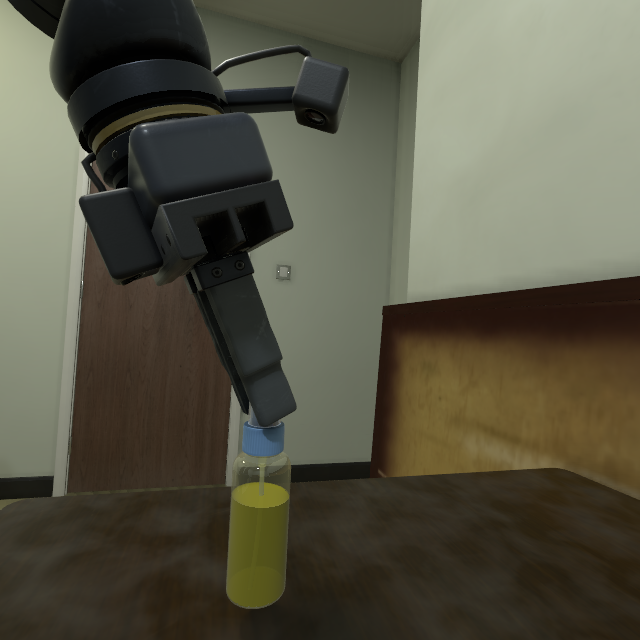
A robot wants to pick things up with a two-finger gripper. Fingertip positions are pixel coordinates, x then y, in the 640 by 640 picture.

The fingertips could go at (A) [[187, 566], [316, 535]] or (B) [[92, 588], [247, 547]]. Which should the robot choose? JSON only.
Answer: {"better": "A", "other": "finger_hits_object"}

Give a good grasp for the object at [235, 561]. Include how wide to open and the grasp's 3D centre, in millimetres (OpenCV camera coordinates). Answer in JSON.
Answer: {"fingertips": [[206, 550], [307, 548]], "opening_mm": 54, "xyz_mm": [-34, 124, 194]}

